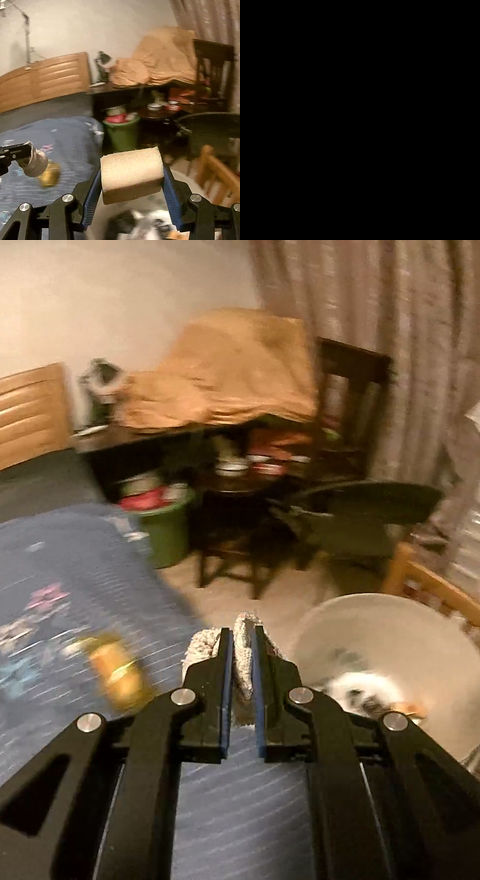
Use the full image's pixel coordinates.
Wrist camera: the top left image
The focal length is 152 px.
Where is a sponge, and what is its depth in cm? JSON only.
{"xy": [131, 175], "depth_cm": 10.9}
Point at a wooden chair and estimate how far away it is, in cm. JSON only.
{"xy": [221, 172], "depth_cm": 36.5}
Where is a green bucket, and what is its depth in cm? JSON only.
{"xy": [123, 135], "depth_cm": 138.1}
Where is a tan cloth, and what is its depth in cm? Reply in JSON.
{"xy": [161, 61], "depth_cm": 138.2}
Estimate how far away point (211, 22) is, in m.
1.011
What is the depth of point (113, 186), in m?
0.103
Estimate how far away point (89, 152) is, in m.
0.585
